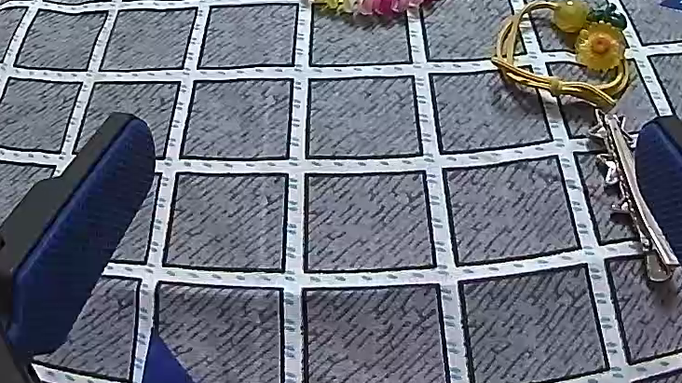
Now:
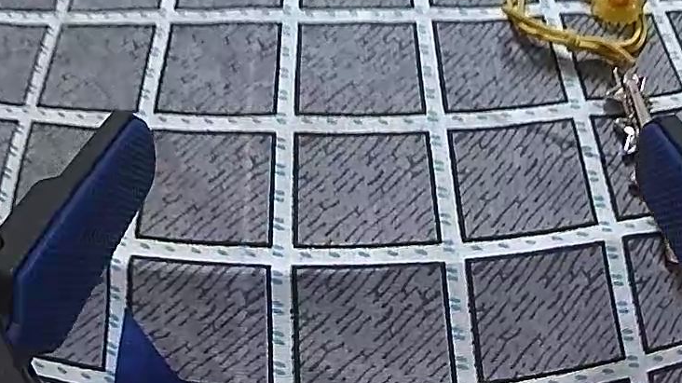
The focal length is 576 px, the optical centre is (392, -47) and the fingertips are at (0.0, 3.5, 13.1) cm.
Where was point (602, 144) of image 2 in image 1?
[585, 178]
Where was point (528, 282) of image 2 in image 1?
[517, 301]
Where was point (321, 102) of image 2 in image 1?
[329, 147]
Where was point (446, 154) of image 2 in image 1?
[441, 190]
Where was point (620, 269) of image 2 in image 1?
[603, 289]
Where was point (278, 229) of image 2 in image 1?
[290, 257]
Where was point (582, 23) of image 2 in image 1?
[567, 70]
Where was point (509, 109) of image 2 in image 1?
[498, 149]
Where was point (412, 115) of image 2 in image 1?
[410, 156]
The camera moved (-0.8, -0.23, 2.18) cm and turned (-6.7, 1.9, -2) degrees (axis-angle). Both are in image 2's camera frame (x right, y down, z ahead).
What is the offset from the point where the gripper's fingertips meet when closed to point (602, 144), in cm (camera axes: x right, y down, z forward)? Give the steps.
Match in image 1: (585, 178)
Lens distortion: noticeable, but triangulation still works here
Corrected for the turn = (585, 178) rotated by (6.7, -1.9, 2) degrees = (551, 107)
Parallax in x = 551 - 602 = -51 px
Pixels from centre = 551 - 392 = 159 px
Depth = (focal length * move right - pixels from centre * move ahead) / parallax = (576 * (-0.8) - 159 * 2.18) / (-51) = (-460.8 - 346.62) / (-51) = -807.42 / (-51) = 15.8 cm
Right of the camera: about 6.3 cm
Down from the camera: about 5.8 cm
Offset = (right, down, depth) - fingertips = (6.3, 5.8, 15.8) - (0.0, 3.5, 13.1) = (6.3, 2.3, 2.7) cm
If I closed now, would that point be between the fingertips? no
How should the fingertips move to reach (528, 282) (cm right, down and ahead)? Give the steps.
Match in image 1: (517, 301)
Lens distortion: too large to triangulate
Estimated depth: about 12.7 cm
Right of the camera: about 3.5 cm
Down from the camera: about 8.4 cm
Offset = (right, down, depth) - fingertips = (3.5, 8.4, 12.7) - (0.0, 3.5, 13.1) = (3.5, 4.9, -0.4) cm
If I closed now, would that point be between the fingertips? no
